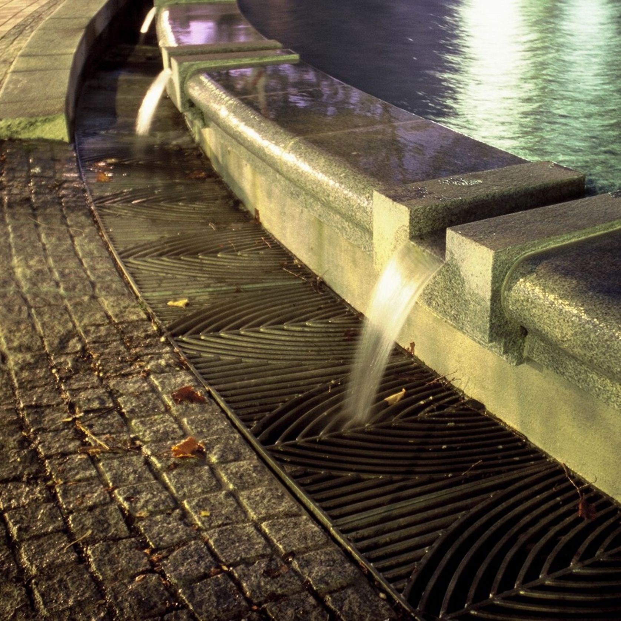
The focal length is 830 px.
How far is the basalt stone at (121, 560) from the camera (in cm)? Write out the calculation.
Endpoints: (91, 567), (147, 556)
True span ≈ 19.4 cm
Span in the image = √((147 - 91)² + (567 - 556)²) = 57 px
Depth = focal length · true span / span in the image = 830 · 19.4 / 57 = 282.5 cm
